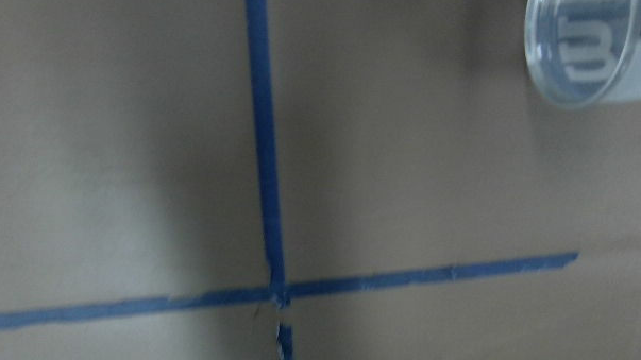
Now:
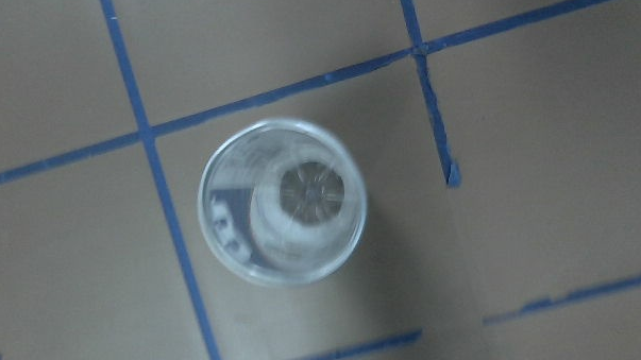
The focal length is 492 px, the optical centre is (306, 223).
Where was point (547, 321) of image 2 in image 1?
out of view
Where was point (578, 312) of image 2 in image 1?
out of view
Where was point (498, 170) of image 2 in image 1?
out of view
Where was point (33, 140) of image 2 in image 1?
out of view
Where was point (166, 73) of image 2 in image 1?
out of view
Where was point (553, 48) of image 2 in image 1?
out of view
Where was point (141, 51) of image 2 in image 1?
out of view
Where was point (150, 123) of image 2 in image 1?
out of view
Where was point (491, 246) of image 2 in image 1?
out of view
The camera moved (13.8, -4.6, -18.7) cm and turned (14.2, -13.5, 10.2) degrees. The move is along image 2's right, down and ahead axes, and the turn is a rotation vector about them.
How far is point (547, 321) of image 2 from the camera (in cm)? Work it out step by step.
In image 1: out of view, so can't triangulate
Estimated depth ≈ 42.7 cm
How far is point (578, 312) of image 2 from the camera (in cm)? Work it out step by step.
In image 1: out of view, so can't triangulate
Estimated depth ≈ 42.5 cm
